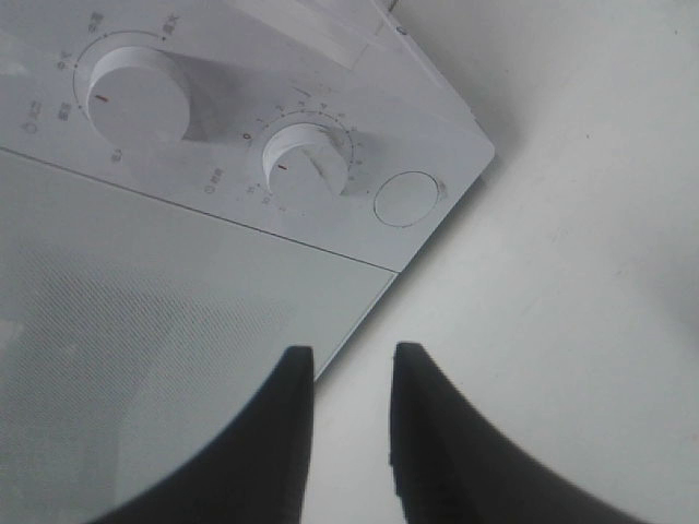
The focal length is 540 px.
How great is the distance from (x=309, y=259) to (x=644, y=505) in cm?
18.0

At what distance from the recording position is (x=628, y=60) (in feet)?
0.81

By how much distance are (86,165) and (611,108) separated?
0.23 metres

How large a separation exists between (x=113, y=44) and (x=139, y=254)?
0.10m

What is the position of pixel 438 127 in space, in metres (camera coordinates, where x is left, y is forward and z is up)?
(-0.042, 0.258, 0.054)

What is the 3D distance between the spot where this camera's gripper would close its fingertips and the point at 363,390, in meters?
0.23

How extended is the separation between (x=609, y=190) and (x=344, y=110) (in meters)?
0.12

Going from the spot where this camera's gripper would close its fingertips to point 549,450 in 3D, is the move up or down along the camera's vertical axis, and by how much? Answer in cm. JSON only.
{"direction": "down", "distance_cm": 5.2}

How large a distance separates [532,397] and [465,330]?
0.174 feet

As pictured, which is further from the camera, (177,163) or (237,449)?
(177,163)

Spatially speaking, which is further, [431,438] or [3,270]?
[3,270]

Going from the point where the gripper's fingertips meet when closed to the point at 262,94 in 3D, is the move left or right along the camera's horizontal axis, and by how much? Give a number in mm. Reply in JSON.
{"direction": "left", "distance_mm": 37}

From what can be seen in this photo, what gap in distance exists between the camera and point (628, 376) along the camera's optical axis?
202mm

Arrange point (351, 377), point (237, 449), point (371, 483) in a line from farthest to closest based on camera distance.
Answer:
1. point (351, 377)
2. point (371, 483)
3. point (237, 449)

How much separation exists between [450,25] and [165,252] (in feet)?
0.81

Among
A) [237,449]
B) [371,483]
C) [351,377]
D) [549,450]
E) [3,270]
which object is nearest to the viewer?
[237,449]

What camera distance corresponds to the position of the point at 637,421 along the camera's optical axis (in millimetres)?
194

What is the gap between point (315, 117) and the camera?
0.24 m

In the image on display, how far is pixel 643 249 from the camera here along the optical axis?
21.2 cm

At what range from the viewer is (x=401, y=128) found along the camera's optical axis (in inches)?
9.97

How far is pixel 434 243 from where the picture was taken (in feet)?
1.05

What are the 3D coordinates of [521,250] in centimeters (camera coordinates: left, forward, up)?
(-8.2, 26.3, -0.5)

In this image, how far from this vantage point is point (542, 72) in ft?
0.95

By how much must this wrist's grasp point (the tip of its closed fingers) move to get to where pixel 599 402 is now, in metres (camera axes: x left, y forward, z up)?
(-0.094, 0.088, -0.030)

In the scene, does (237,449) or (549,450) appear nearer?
(237,449)

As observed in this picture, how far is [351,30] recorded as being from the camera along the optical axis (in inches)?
11.47

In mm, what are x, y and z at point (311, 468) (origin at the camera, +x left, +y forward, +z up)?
(25, 361, -150)
